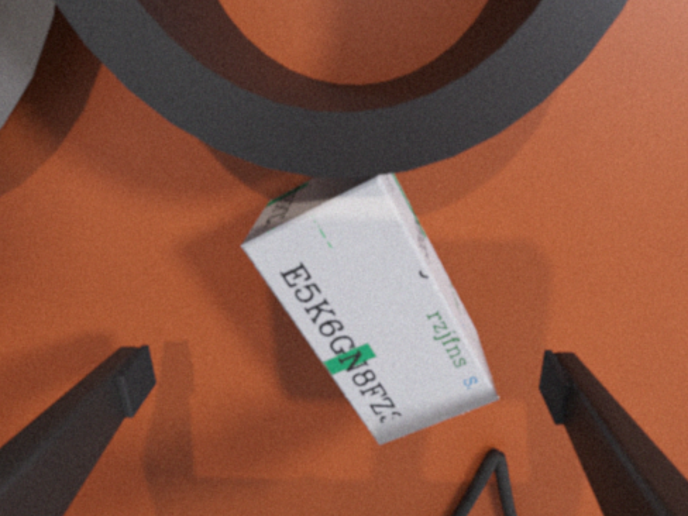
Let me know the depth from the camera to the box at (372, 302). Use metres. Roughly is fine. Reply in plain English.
The box at (372, 302) sits 0.11 metres from the camera.

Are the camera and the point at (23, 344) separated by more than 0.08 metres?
Yes

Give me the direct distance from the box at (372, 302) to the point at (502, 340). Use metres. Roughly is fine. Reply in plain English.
The distance from the box at (372, 302) to the point at (502, 340) is 0.06 metres.

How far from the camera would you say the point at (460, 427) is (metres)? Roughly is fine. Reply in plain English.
Along the camera's viewing axis, the point at (460, 427) is 0.17 metres out.

